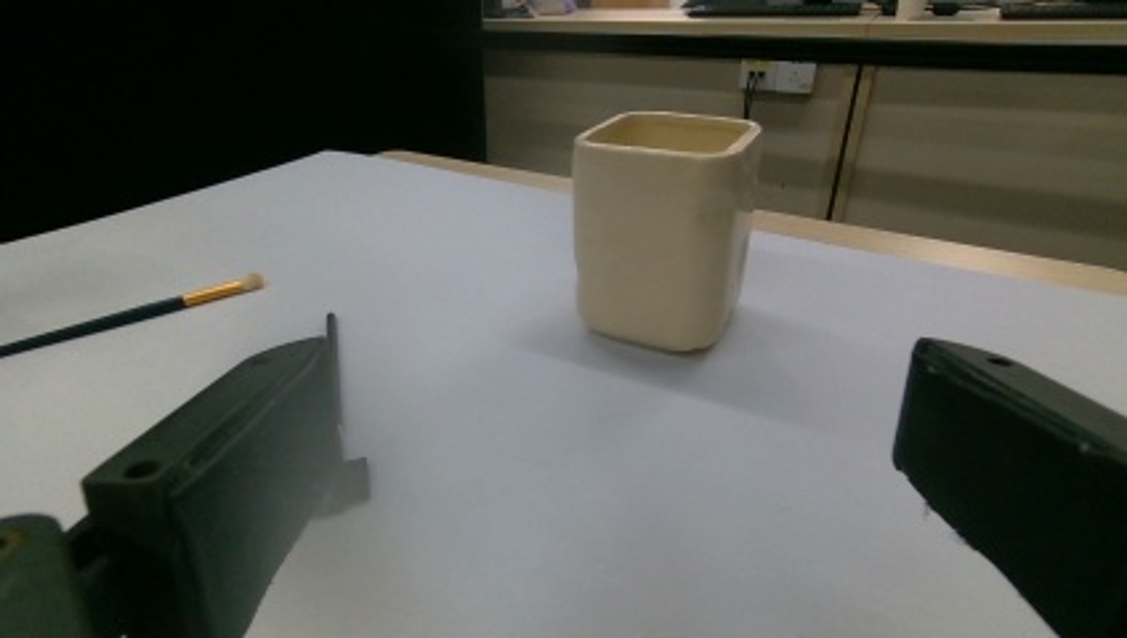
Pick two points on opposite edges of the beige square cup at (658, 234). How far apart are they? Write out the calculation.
Physical size ≈ 13.2 cm
Edges: (648, 345), (670, 115)
Size in the image = sqrt((670 - 648)^2 + (345 - 115)^2) = 231 px
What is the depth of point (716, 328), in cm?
30.2
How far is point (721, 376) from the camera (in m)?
0.294
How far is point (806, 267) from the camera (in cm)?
39.7
